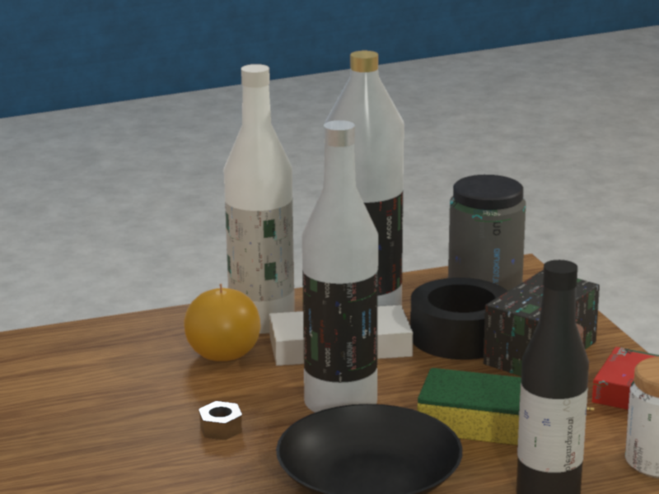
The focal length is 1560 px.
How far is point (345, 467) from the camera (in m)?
1.50
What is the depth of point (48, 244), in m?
3.75
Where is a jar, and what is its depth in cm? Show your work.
Pixel: (487, 230)
Edge pixels: (484, 280), (489, 174)
Apparent span = √((489 − 484)² + (280 − 174)²) = 106 px
Real span ≈ 12.7 cm
Depth = focal length × real span ÷ apparent span = 1560 × 12.7 ÷ 106 = 186.9 cm
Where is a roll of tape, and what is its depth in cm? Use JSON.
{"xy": [447, 325], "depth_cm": 169.7}
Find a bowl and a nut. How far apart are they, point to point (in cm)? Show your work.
Bowl: at (369, 450), depth ≈ 152.4 cm
Nut: at (221, 421), depth ≈ 154.7 cm
Gap in the image plane ≈ 14.9 cm
Depth gap = 154.7 − 152.4 = 2.3 cm
Straight-line distance = √(gap in the image plane² + depth gap²) = √(14.9² + 2.3²) = 15.1 cm
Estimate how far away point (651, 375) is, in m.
1.46
